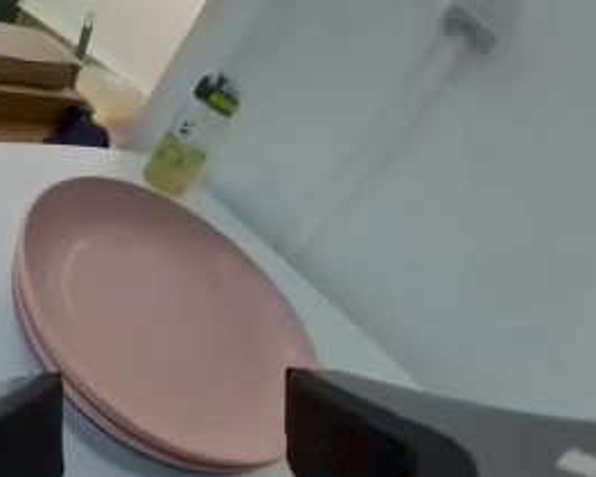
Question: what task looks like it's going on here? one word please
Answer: stacking

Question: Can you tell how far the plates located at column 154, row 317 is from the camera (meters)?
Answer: 0.250 m

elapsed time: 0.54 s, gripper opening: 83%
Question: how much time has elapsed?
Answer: 0.54 s

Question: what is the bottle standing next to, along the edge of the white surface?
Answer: the wall

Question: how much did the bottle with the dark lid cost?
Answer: i can't tell its price from a photo.

